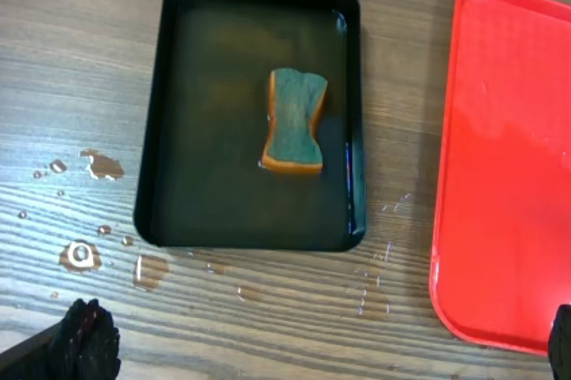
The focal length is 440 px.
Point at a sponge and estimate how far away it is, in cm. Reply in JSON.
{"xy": [297, 88], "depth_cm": 39.8}
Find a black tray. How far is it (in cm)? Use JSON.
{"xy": [249, 23], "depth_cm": 43.8}
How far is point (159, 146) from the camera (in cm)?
38.3
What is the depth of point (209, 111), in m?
0.403
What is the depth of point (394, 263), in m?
0.404
